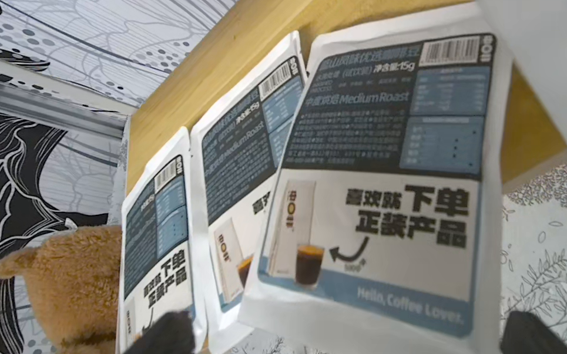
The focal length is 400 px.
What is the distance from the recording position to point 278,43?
221 mm

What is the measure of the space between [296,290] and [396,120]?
69 mm

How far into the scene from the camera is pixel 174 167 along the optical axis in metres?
0.264

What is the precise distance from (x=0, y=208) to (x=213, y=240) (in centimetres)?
68.1

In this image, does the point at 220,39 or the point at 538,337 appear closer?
the point at 538,337

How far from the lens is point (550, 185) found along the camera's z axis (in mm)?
249

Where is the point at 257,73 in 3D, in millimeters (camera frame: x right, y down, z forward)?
(-14, -56, 225)

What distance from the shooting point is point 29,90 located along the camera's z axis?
779mm

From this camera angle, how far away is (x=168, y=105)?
0.312 metres

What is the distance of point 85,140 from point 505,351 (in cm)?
89.1

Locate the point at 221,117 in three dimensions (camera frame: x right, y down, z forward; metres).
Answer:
(-0.035, -0.034, 0.239)

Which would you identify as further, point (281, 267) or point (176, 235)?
point (176, 235)

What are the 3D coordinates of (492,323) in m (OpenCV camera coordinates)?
(0.057, 0.037, 0.107)

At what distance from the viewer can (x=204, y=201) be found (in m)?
0.233

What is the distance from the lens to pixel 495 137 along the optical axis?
0.118 m

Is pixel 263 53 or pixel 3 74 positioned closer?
pixel 263 53

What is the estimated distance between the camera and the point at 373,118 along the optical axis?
0.491 ft

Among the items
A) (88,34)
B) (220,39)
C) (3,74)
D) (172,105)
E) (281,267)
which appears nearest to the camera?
(281,267)

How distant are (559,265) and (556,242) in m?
0.013

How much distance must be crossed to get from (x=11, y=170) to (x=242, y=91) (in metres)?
0.692

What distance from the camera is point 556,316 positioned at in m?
0.240

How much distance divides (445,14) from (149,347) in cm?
13.9

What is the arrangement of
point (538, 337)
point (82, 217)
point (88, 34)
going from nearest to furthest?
1. point (538, 337)
2. point (88, 34)
3. point (82, 217)
